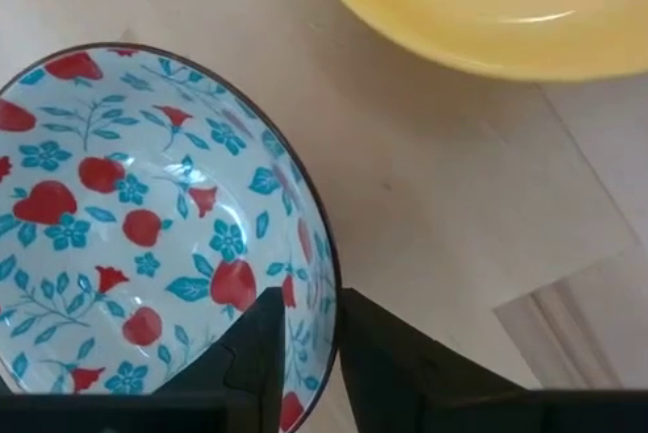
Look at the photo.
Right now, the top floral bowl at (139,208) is 7.6 cm from the gripper tips.
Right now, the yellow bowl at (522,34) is 8.9 cm from the gripper tips.
